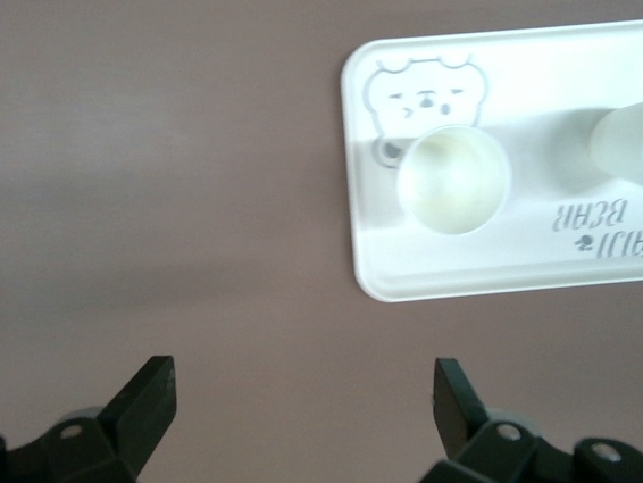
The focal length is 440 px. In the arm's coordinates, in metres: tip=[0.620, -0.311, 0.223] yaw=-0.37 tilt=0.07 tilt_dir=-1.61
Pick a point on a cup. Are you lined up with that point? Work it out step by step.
Cup: at (453, 182)
Spot straight below the gripper: (315, 246)
Error right in the picture: about 0.121 m
Error up in the picture: about 0.056 m
Picture right, in the arm's axes = (cos(yaw), sin(yaw)) = (cos(-0.37), sin(-0.37)) = (0.932, -0.362)
Picture up, in the arm's axes = (-sin(yaw), cos(yaw)) = (0.362, 0.932)
Move = error right * picture right + error up * picture up = 0.121 * (0.932, -0.362) + 0.056 * (0.362, 0.932) = (0.133, 0.008) m
Target = tip + move = (0.620, -0.311) + (0.133, 0.008) = (0.753, -0.303) m
Length of the move = sqrt(0.133^2 + 0.008^2) = 0.133 m
Lined up (within 0.02 m)? 0.133 >= 0.02, so no
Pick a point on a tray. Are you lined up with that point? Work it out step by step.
Tray: at (574, 226)
Spot straight below the gripper: (315, 246)
Error right in the picture: about 0.232 m
Error up in the picture: about 0.014 m
Picture right, in the arm's axes = (cos(yaw), sin(yaw)) = (cos(-0.37), sin(-0.37)) = (0.932, -0.362)
Picture up, in the arm's axes = (-sin(yaw), cos(yaw)) = (0.362, 0.932)
Move = error right * picture right + error up * picture up = 0.232 * (0.932, -0.362) + 0.014 * (0.362, 0.932) = (0.221, -0.071) m
Target = tip + move = (0.620, -0.311) + (0.221, -0.071) = (0.841, -0.382) m
Length of the move = sqrt(0.221^2 + (-0.071)^2) = 0.232 m
Lined up (within 0.02 m)? 0.232 >= 0.02, so no
